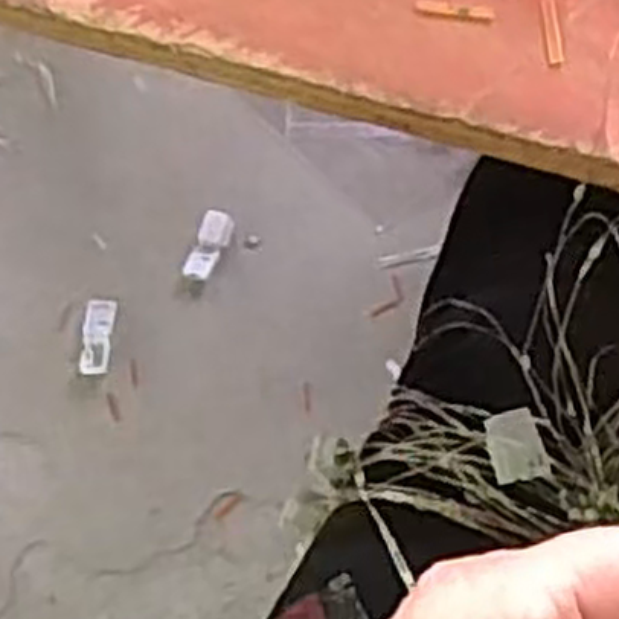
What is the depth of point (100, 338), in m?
0.866
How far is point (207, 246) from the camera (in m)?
0.896
